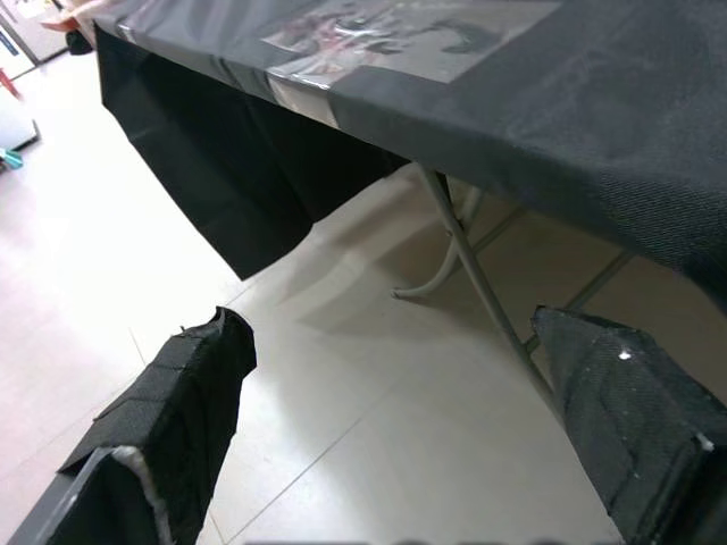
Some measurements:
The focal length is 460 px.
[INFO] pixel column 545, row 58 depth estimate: 5.5 inches
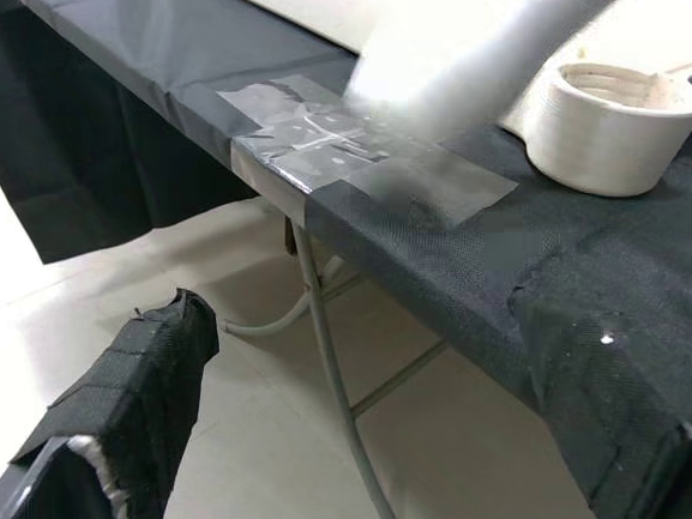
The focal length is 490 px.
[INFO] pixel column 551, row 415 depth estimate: 3.3 inches
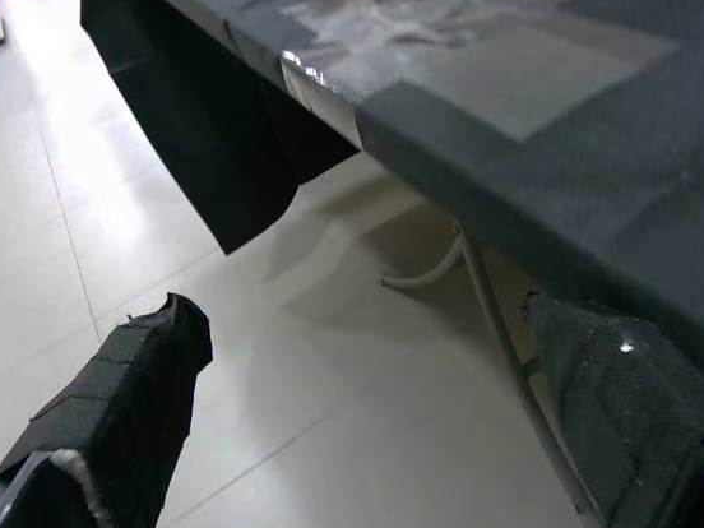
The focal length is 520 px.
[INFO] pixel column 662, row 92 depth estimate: 5.1 inches
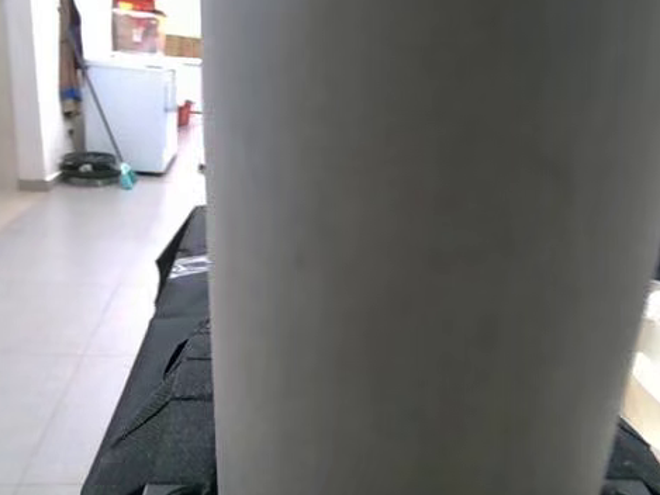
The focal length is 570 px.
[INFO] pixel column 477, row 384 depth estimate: 2.0 inches
